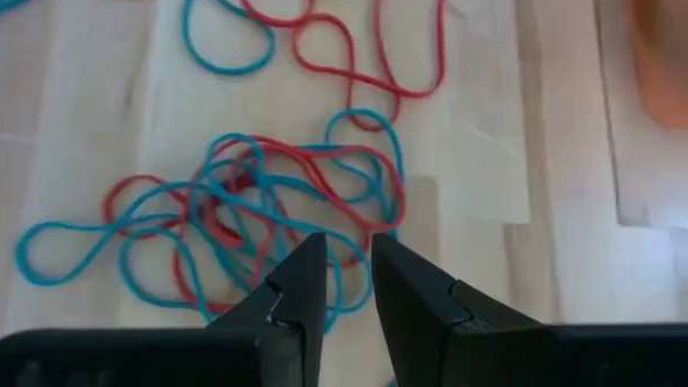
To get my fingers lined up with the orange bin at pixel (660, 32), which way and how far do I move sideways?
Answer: right by 6.0 in
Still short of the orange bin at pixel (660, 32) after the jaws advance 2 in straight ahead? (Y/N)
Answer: Y
